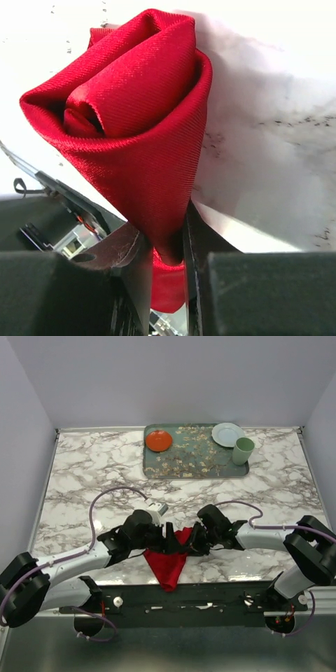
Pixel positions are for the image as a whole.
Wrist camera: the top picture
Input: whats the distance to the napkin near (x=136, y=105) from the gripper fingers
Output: That's about 90 millimeters.
